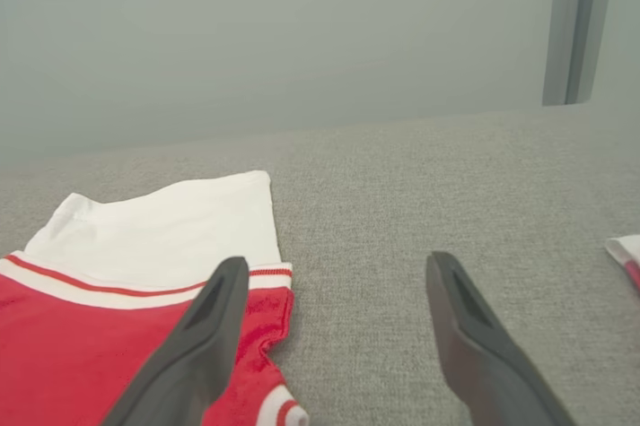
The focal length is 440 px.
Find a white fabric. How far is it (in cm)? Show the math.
Location: (149, 240)
Endpoints: (25, 253), (273, 221)
Size in pixels = sqrt((273 - 25)^2 + (253 - 221)^2) = 250 px
Real size ≈ 14.1 cm
Distance from the camera = focal length * real size / size in pixels = 440 * 14.1 / 250 = 24.8 cm
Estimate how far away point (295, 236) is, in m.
0.220
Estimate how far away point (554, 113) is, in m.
0.310
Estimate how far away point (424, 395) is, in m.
0.141
